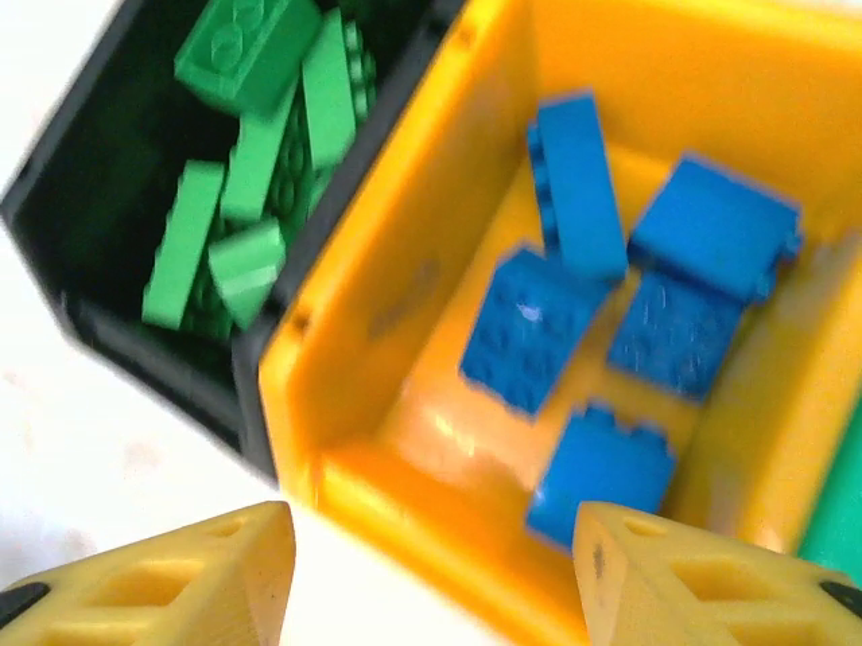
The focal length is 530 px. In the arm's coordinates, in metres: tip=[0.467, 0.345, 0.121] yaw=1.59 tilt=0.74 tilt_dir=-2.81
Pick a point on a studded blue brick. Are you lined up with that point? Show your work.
Studded blue brick: at (536, 312)
Where the gripper would land if lowered vertically: (509, 495)
Offset right in the picture ≈ 0.016 m
Offset up in the picture ≈ 0.055 m
Picture right, in the arm's axes = (cos(yaw), sin(yaw)) = (cos(1.59), sin(1.59)) = (-0.019, 1.000)
Picture up, in the arm's axes = (-sin(yaw), cos(yaw)) = (-1.000, -0.019)
Move = offset right × picture right + offset up × picture up = 0.016 × (-0.019, 1.000) + 0.055 × (-1.000, -0.019) = (-0.055, 0.015) m
Goal = tip + move = (0.467, 0.345) + (-0.055, 0.015) = (0.412, 0.360) m
Distance to move = √((-0.055)² + 0.015²) = 0.057 m
Lined up (within 0.02 m)? 0.057 ≥ 0.02, so no
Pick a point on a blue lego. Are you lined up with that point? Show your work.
Blue lego: at (602, 463)
Where the gripper would land if lowered vertically: (509, 495)
Offset right in the picture ≈ 0.031 m
Offset up in the picture ≈ 0.010 m
Picture right, in the arm's axes = (cos(yaw), sin(yaw)) = (cos(1.59), sin(1.59)) = (-0.019, 1.000)
Picture up, in the arm's axes = (-sin(yaw), cos(yaw)) = (-1.000, -0.019)
Move = offset right × picture right + offset up × picture up = 0.031 × (-0.019, 1.000) + 0.010 × (-1.000, -0.019) = (-0.011, 0.031) m
Goal = tip + move = (0.467, 0.345) + (-0.011, 0.031) = (0.456, 0.376) m
Distance to move = √((-0.011)² + 0.031²) = 0.033 m
Lined up (within 0.02 m)? 0.033 ≥ 0.02, so no
